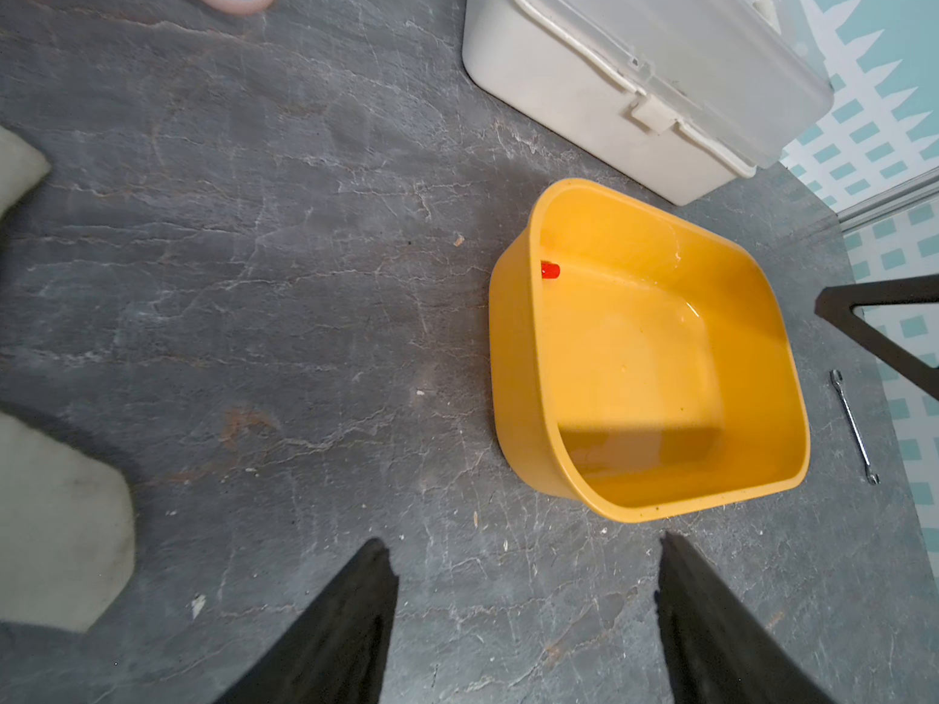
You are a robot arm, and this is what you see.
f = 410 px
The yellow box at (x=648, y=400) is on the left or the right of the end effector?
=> right
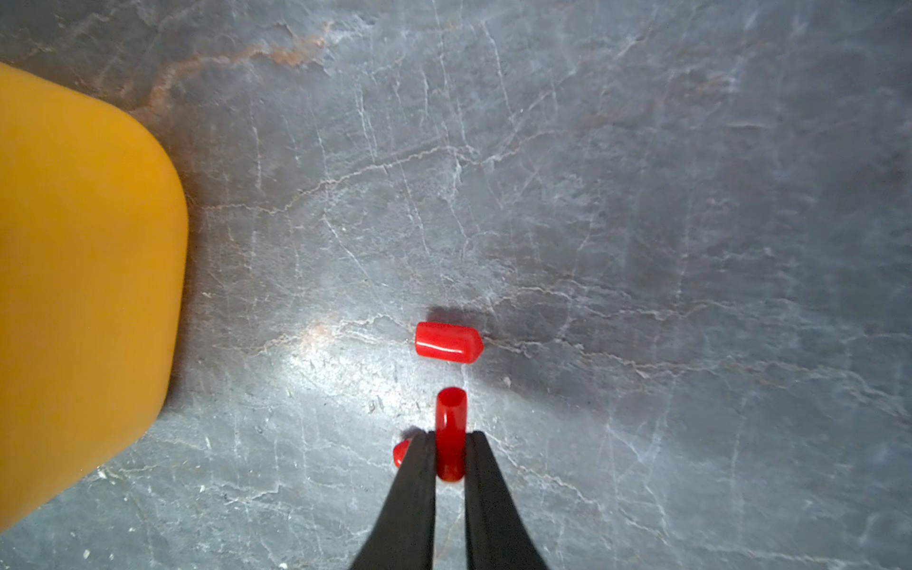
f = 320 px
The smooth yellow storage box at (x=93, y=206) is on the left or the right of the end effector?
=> left
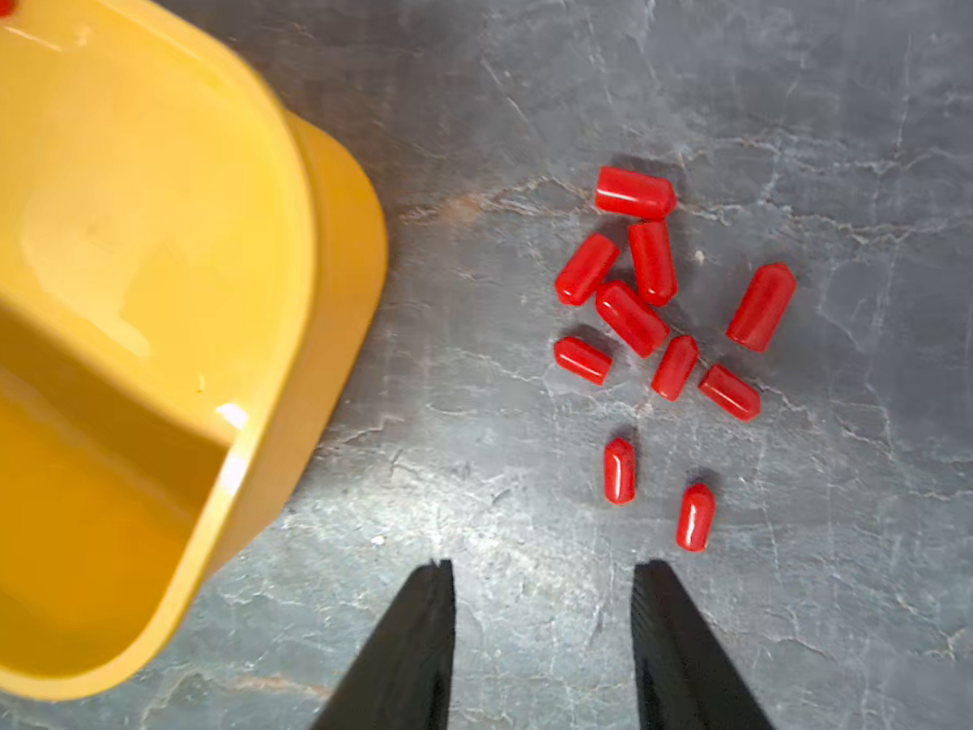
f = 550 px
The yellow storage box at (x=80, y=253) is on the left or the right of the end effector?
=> left
